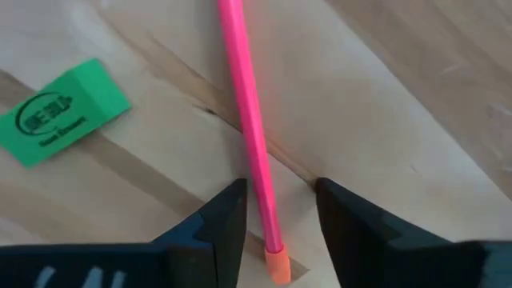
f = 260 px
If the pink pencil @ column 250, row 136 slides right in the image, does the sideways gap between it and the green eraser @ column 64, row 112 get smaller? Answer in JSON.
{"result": "no"}
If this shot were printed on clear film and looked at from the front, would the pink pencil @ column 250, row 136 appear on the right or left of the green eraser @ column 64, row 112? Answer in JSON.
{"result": "right"}
